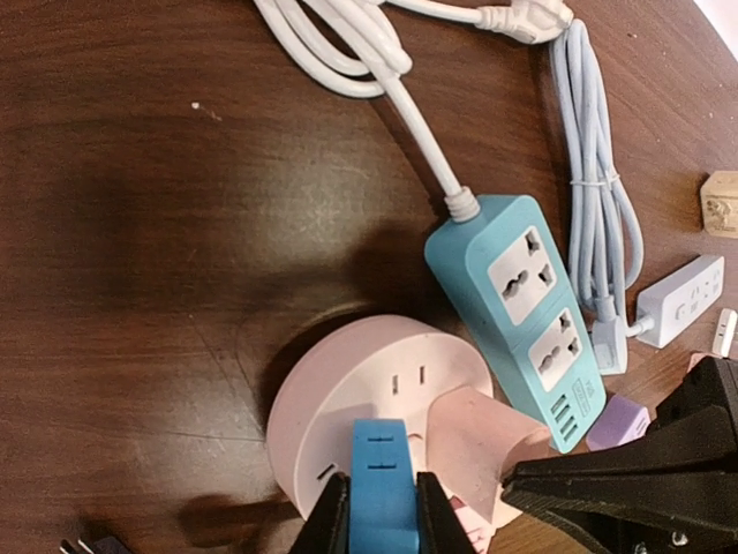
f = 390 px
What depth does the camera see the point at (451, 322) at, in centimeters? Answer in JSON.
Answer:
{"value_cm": 18.9}
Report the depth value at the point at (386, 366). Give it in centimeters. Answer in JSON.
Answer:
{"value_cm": 13.1}
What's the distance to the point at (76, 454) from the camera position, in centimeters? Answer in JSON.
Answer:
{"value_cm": 12.3}
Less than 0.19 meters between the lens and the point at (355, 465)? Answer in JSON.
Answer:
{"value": true}
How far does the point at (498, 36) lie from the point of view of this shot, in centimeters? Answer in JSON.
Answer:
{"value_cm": 17.4}
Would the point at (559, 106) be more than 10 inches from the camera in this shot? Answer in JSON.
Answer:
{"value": false}
